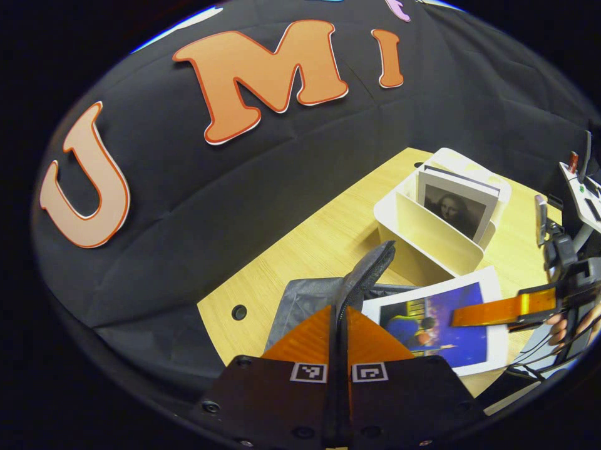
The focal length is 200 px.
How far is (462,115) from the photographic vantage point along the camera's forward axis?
554 mm

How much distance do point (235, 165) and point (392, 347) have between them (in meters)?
0.435

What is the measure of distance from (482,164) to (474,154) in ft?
0.484

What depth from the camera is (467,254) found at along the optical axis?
295mm

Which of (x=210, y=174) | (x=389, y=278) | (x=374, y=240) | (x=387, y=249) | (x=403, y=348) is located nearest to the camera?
(x=403, y=348)

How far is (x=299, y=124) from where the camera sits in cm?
42.5

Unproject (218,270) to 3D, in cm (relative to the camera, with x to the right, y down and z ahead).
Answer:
(-25.1, 15.0, 55.2)

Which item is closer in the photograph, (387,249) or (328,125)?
(387,249)

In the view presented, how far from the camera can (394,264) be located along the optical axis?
0.419 metres

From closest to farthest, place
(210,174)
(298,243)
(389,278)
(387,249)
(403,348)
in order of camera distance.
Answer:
(403,348), (387,249), (210,174), (389,278), (298,243)

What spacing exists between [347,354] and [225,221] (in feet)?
1.508

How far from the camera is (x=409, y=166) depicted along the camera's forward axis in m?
0.705

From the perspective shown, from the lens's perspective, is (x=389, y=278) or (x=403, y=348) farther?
(x=389, y=278)

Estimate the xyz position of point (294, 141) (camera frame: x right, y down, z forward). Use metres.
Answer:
(-0.021, -0.231, 0.452)

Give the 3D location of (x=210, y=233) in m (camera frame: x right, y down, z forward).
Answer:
(-0.228, 0.022, 0.465)

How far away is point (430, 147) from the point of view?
734 mm

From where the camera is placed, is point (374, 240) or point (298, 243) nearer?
point (374, 240)

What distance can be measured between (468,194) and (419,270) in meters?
0.194

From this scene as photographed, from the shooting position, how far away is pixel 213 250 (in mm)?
504

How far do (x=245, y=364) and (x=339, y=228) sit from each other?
0.562m

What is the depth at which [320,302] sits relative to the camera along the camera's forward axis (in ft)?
1.368

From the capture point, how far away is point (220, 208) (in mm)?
444

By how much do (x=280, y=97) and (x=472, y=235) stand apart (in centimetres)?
51.5
